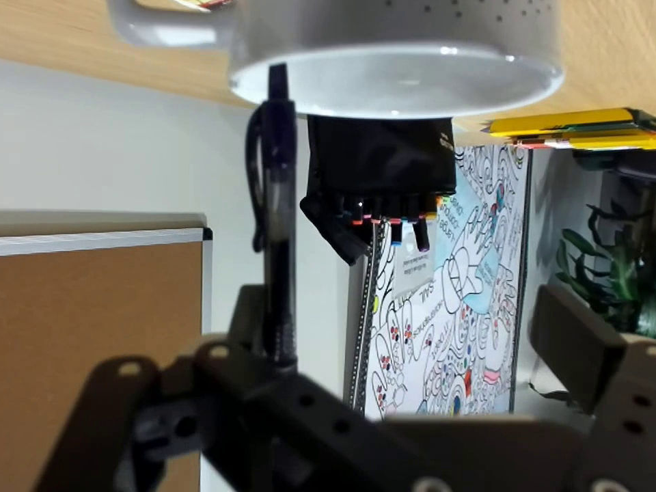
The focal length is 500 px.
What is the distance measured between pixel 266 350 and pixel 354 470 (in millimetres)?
65

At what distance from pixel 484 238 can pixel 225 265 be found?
1131 mm

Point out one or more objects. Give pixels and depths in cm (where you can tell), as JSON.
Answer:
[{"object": "pen", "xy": [279, 178]}, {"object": "mug", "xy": [353, 31], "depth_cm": 10.6}]

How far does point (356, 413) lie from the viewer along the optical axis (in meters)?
0.089

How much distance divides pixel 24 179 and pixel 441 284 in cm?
114.5

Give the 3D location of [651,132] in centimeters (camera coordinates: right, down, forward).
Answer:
(45.4, -15.9, 73.0)

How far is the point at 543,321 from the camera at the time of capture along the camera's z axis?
0.515 feet

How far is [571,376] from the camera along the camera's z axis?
0.463ft

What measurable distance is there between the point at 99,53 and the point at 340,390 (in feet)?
2.713

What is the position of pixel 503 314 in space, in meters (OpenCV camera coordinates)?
(0.665, 0.262, 1.945)

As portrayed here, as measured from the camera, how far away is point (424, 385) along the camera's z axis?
1.437 meters

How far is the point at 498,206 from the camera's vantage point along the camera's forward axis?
1.751m

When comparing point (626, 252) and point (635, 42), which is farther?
point (626, 252)

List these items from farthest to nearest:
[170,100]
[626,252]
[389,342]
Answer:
[626,252]
[389,342]
[170,100]

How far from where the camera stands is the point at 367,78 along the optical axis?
0.578 ft

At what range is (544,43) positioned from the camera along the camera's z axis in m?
0.116

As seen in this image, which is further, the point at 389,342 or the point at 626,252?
the point at 626,252

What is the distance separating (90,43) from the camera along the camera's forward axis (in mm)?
412
